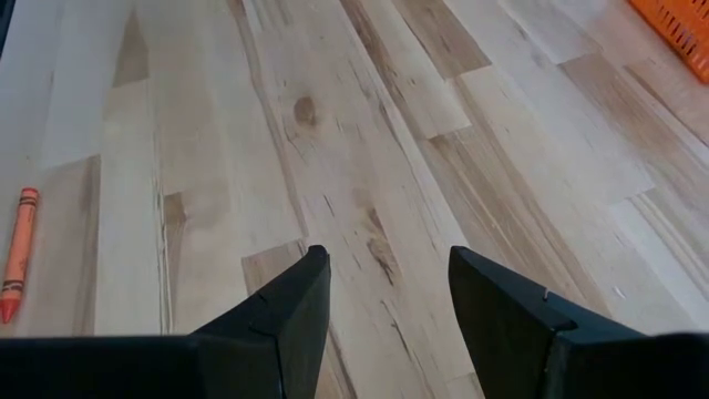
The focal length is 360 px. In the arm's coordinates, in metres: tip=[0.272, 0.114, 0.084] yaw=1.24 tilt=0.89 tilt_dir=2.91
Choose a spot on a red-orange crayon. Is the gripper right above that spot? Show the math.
Red-orange crayon: at (16, 269)
Going straight down, the gripper lands at: (402, 323)
Gap right in the picture ≈ -0.234 m
Gap up in the picture ≈ 0.031 m
Picture right, in the arm's axes = (cos(yaw), sin(yaw)) = (cos(1.24), sin(1.24)) = (0.325, 0.946)
Picture up, in the arm's axes = (-sin(yaw), cos(yaw)) = (-0.946, 0.325)
Move = gap right × picture right + gap up × picture up = -0.234 × (0.325, 0.946) + 0.031 × (-0.946, 0.325) = (-0.105, -0.211) m
Target = tip + move = (0.272, 0.114) + (-0.105, -0.211) = (0.167, -0.097) m
Length of the move = √((-0.105)² + (-0.211)²) = 0.236 m
Lined up (within 0.02 m)? 0.236 ≥ 0.02, so no
